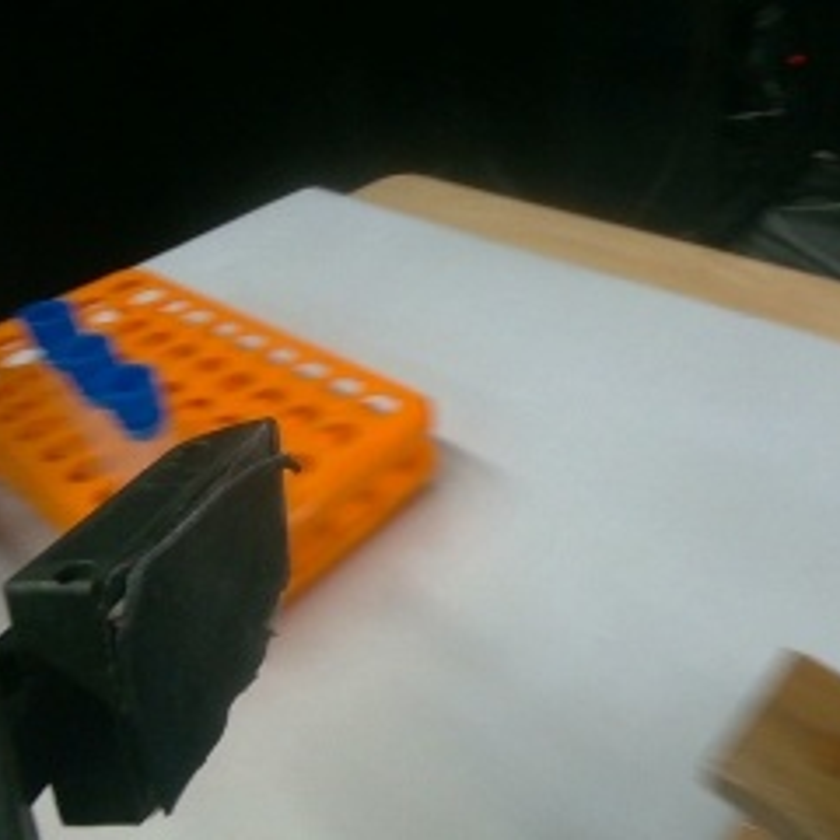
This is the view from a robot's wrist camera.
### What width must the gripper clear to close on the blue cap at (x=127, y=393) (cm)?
That'd be about 2.0 cm.

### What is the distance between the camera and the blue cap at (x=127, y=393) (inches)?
I'd estimate 8.4 in.

